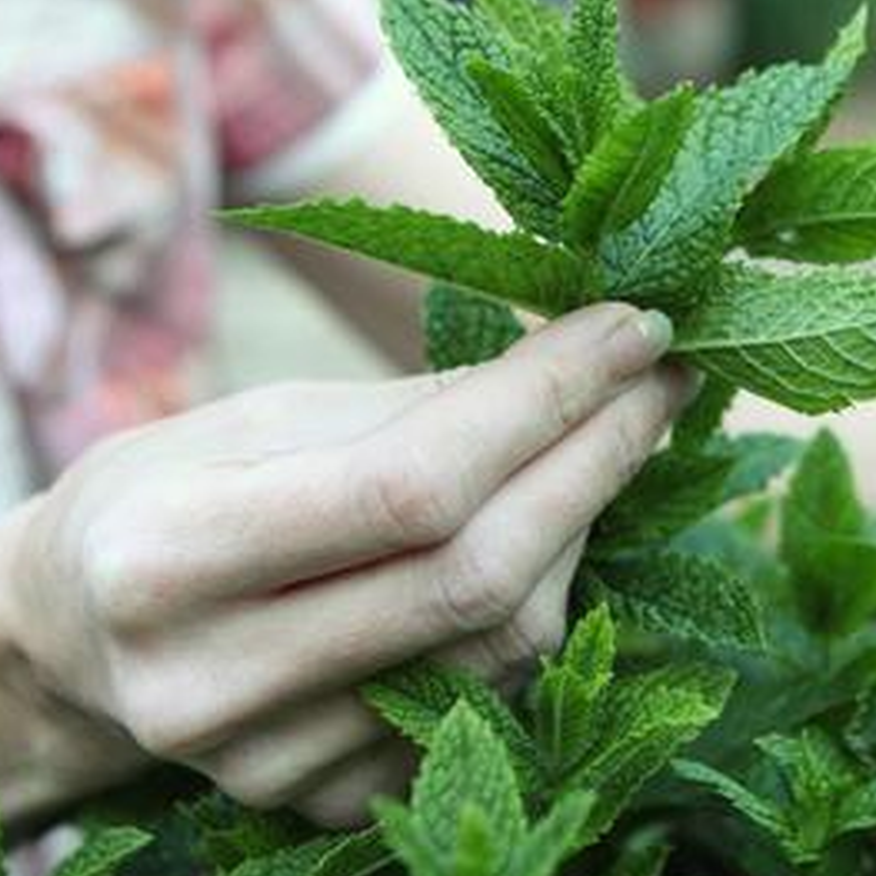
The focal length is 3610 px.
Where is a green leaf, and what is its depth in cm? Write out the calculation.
Position in the image: (434, 248)
Edges: (228, 211), (591, 291)
Size in pixels = √((591 − 228)² + (291 − 211)²) = 372 px
True size ≈ 7.5 cm
Distance from the camera = focal length × true size / size in pixels = 3610 × 7.5 / 372 = 72.8 cm
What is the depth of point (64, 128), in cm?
120.7
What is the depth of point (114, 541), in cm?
75.1
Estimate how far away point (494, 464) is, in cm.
73.5
